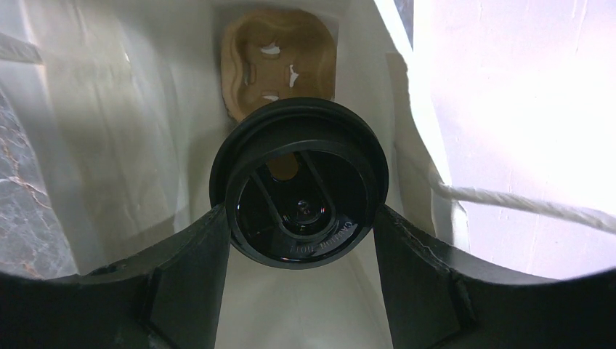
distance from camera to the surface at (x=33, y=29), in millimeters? Estimated at 199 millimeters.
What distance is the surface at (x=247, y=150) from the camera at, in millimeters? The surface at (x=247, y=150) sits about 133 millimeters away.
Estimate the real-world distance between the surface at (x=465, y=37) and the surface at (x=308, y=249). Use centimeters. Looks like 55.6 centimeters.
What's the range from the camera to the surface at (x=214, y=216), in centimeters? I'd say 12.3 centimeters.
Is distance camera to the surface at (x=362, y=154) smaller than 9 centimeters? no
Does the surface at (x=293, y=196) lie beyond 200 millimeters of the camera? no
